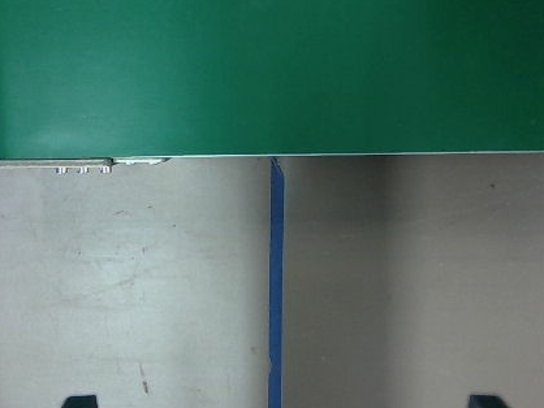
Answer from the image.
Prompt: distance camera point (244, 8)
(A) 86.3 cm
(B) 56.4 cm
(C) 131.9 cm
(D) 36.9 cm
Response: D

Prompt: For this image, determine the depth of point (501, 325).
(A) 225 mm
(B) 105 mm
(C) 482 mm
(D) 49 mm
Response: C

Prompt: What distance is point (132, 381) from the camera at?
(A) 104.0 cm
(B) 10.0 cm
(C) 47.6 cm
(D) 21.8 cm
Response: C

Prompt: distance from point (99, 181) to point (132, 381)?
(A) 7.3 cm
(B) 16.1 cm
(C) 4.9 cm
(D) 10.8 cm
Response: B

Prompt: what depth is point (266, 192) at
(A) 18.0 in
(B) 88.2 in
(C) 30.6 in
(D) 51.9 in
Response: A

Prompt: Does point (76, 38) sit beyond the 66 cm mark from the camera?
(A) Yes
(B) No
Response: B

